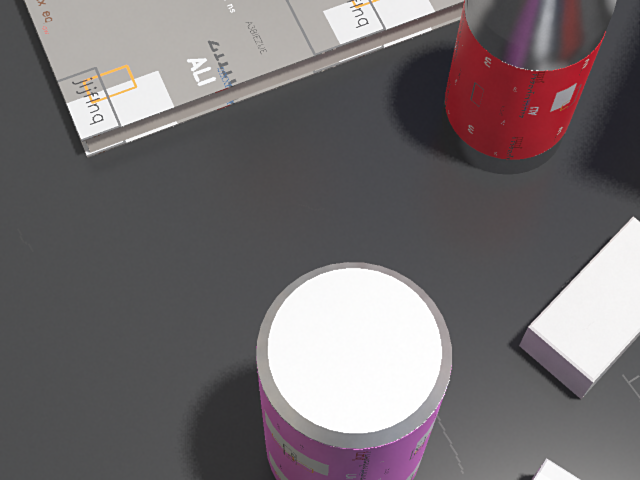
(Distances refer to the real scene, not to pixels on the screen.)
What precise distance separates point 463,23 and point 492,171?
0.090 m

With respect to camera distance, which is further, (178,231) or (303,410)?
(178,231)

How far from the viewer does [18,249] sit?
21.85 inches

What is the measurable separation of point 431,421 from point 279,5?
252mm

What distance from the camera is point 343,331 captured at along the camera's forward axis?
0.411 meters

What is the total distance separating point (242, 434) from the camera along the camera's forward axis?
0.521m

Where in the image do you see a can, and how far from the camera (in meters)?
(351, 374), 0.405 meters

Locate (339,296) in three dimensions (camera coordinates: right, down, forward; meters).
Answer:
(0.007, 0.019, 0.416)

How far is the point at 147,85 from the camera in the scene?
57.2 centimetres

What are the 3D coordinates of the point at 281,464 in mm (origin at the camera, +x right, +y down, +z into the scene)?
(-15, 86, 468)

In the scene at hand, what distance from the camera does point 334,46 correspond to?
1.908 feet

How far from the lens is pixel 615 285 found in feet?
1.716

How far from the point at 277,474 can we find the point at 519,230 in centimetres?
16.2

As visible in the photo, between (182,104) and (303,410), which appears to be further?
(182,104)

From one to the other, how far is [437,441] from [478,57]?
6.39 inches

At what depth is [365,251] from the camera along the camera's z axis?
556 mm

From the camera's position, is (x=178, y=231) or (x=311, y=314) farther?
(x=178, y=231)

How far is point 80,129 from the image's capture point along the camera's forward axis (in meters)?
0.562
